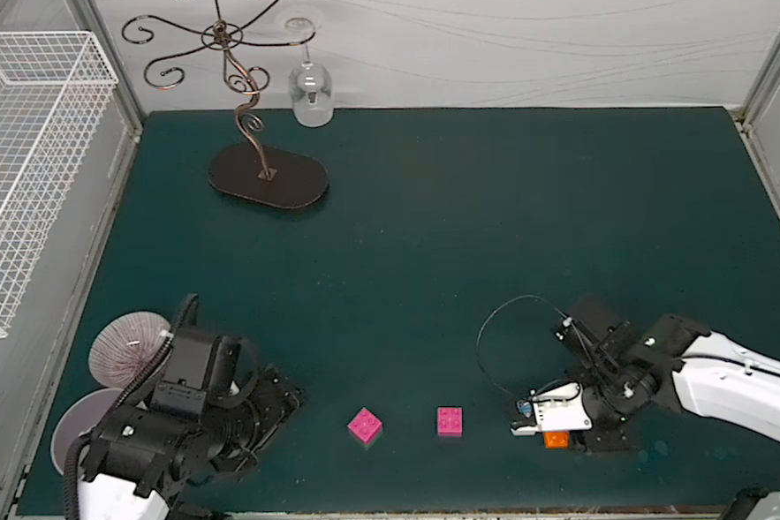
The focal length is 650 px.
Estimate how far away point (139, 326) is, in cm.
92.3
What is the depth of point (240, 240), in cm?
109.4
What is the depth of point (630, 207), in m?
1.113
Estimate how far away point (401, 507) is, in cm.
80.0
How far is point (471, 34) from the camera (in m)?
1.196
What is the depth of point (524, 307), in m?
0.702
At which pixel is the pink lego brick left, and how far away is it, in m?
(366, 426), 0.828 m
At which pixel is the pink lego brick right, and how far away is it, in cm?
(449, 420), 85.1 cm
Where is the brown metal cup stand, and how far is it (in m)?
(253, 173), 1.116 m
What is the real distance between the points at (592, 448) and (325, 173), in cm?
62.3
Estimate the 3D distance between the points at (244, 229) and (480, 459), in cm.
54.2
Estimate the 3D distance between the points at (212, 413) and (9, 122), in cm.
44.5
